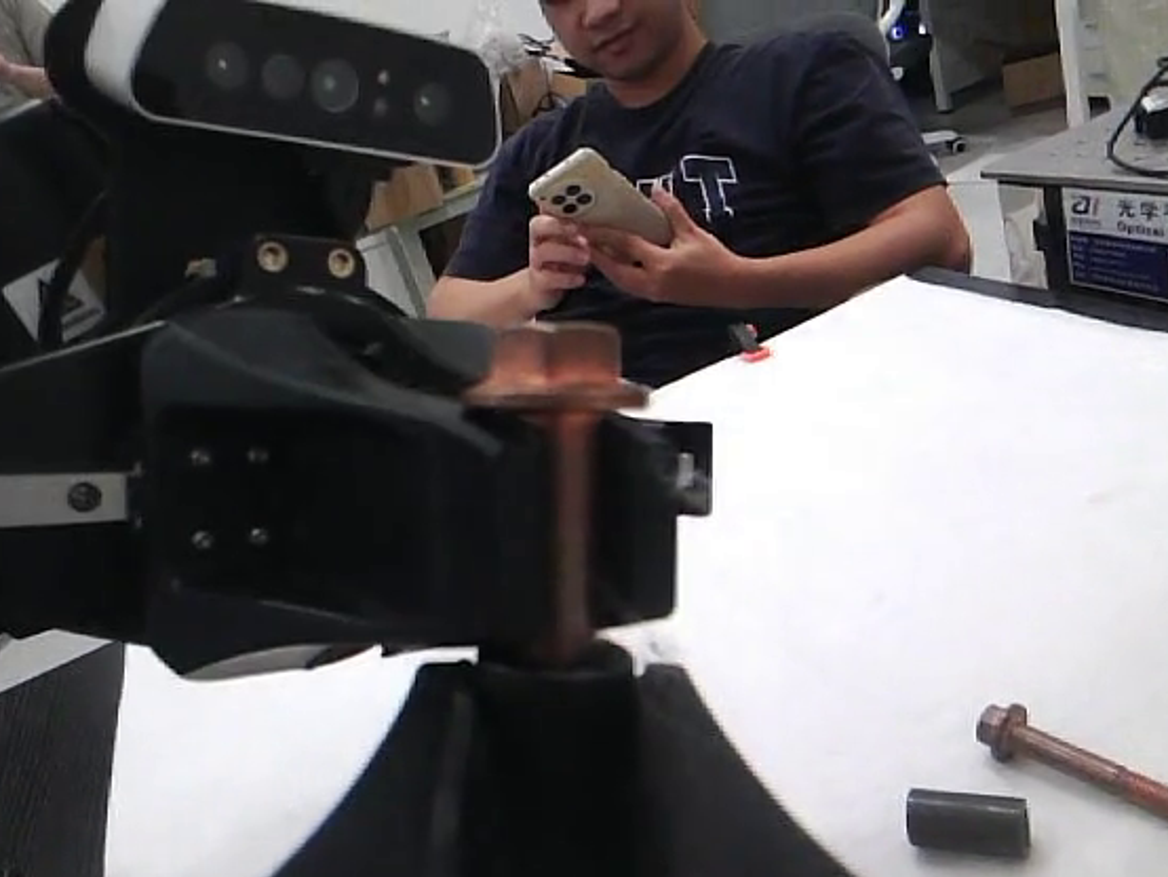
- Which side should I shove the sleeve seen at (x=863, y=157) from, right or left, so it slides out of the frame across the closer side edge?
- left
- Sweeping a ruler's edge bottom-to-top across the picture, which object does it meet first, the copper bolt seen at (x=1002, y=728) or the sleeve seen at (x=863, y=157)?
- the copper bolt
- To centre the copper bolt seen at (x=1002, y=728) in view, should the wrist camera pan right or left?
- right
